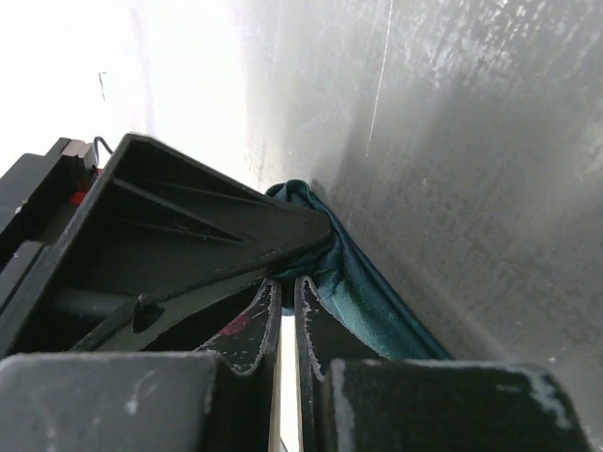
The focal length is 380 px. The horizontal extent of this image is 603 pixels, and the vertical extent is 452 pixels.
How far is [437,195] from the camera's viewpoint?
10.7cm

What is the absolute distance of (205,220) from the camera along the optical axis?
124 mm

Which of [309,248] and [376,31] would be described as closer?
[376,31]

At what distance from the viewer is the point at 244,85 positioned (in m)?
0.19

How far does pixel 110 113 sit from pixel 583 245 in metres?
0.77

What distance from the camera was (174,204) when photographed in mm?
130

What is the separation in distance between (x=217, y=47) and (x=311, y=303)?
0.537 feet

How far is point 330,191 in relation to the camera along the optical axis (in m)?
0.15

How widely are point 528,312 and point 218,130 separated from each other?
0.20m

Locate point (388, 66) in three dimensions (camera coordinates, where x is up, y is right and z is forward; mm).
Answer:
(46, 25, 110)

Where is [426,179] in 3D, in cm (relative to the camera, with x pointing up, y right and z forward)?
(1.3, 3.6, 10.8)

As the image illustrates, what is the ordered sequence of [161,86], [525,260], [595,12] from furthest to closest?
[161,86]
[525,260]
[595,12]

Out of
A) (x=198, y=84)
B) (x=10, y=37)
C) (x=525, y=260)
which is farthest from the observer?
(x=10, y=37)

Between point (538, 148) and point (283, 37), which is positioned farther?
point (283, 37)

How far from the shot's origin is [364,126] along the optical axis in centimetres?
12.5

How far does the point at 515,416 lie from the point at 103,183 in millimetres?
116

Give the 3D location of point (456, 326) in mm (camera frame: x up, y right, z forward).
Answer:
(-30, 46, 112)

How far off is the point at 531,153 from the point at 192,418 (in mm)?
84

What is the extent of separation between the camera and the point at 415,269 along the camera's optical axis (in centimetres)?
12.1

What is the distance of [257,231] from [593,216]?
0.09 metres

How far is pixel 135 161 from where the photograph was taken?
0.13 m

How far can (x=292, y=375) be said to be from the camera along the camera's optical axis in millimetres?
110

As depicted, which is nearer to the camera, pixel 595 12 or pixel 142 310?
pixel 595 12
